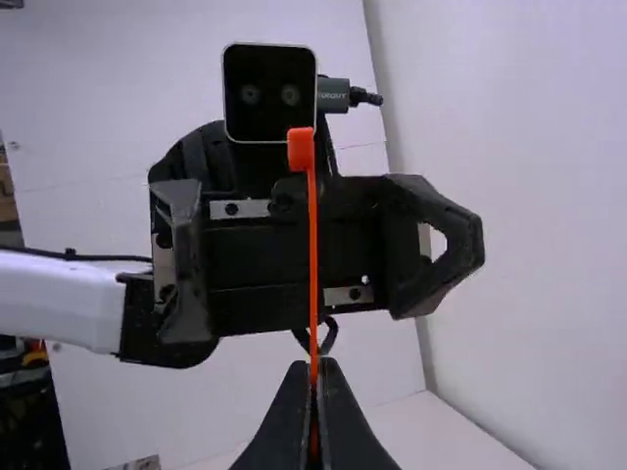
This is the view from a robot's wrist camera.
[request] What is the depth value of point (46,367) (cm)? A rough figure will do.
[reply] roughly 149 cm
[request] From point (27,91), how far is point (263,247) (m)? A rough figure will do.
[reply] roughly 0.81 m
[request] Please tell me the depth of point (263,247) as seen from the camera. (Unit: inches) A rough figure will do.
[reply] roughly 7 in
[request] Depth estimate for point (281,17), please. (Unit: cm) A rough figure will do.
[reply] roughly 84 cm
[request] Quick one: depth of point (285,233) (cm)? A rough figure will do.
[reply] roughly 18 cm
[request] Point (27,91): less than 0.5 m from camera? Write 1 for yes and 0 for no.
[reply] 0
